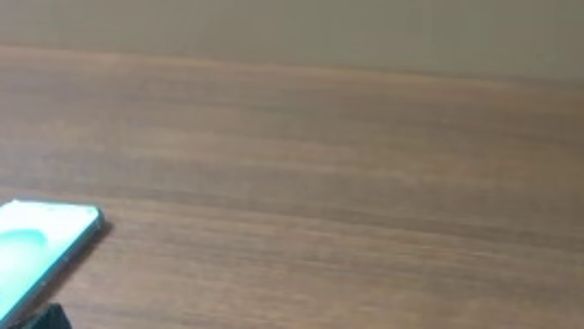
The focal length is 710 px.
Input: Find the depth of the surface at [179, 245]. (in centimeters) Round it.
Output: About 44 centimeters
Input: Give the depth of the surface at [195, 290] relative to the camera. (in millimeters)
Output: About 402 millimeters
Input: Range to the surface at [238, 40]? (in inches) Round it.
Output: About 27 inches
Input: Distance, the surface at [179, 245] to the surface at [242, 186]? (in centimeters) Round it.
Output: About 7 centimeters
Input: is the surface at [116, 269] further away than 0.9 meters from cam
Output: No
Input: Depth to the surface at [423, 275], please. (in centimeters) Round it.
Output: About 39 centimeters
